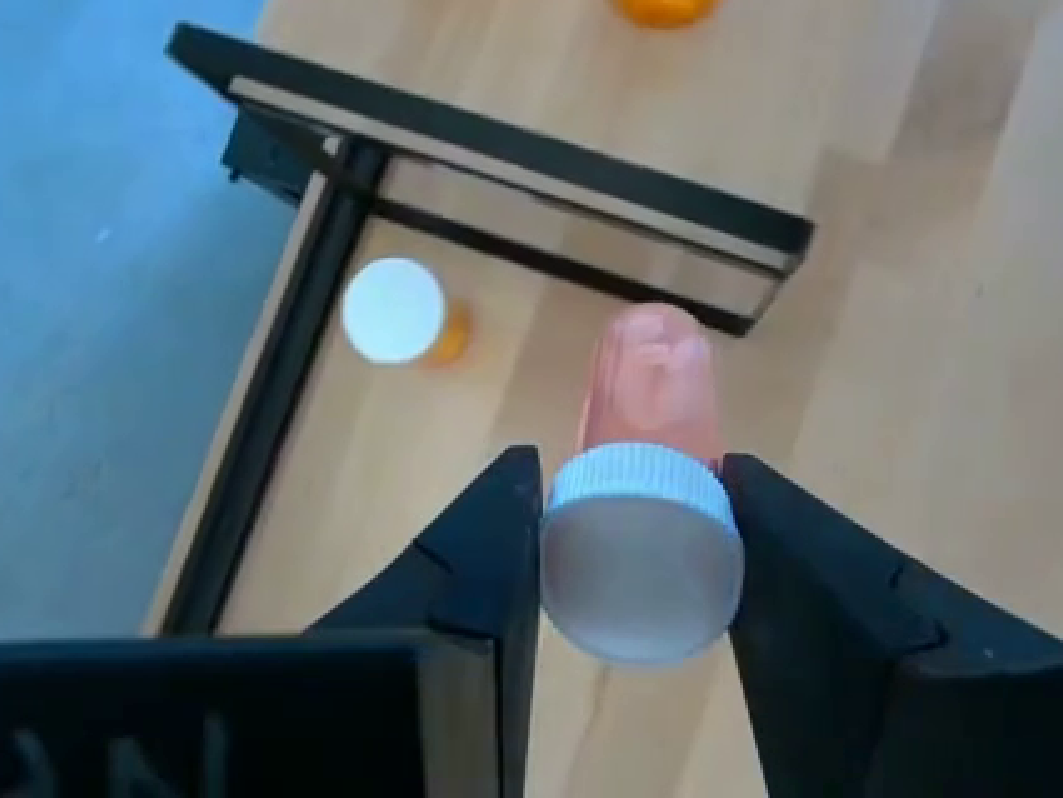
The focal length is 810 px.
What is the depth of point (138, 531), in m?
1.215
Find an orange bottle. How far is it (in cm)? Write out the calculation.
Pixel: (644, 559)
Opposite edges: (554, 485), (721, 485)
Size in pixels = 721 - 554 = 167 px
Real size ~ 2.0 cm
Depth = focal length * real size / size in pixels = 810 * 2.0 / 167 = 9.7 cm
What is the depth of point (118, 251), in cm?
127.5
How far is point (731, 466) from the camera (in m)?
0.101
